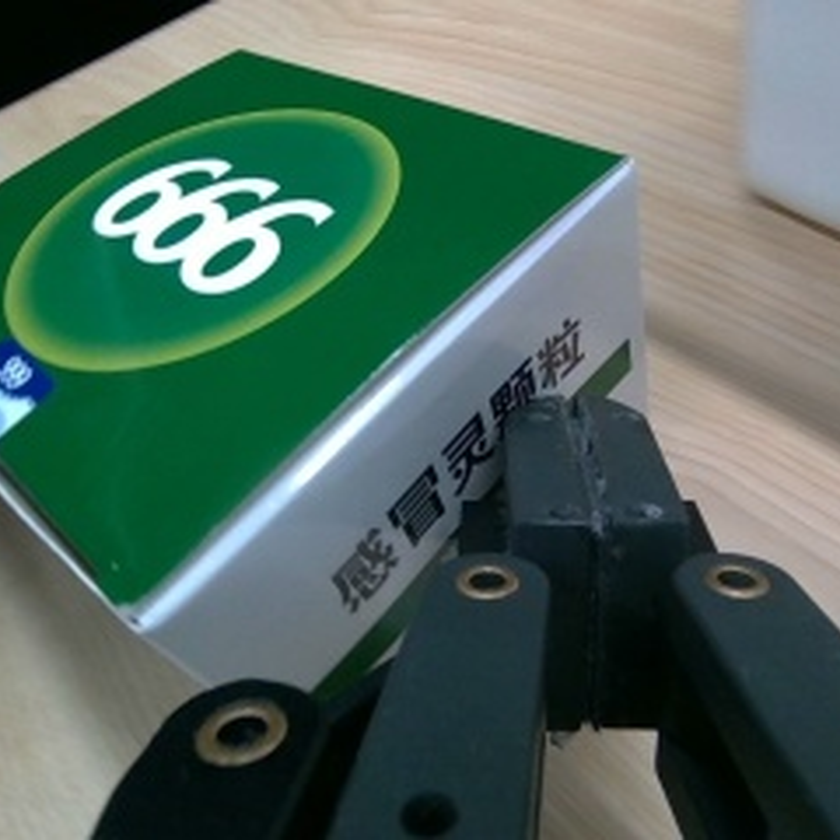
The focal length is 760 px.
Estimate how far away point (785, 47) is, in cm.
16.1
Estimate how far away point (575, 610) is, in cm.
7.9
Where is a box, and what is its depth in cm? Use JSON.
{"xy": [222, 334], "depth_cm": 9.9}
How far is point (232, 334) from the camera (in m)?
0.099
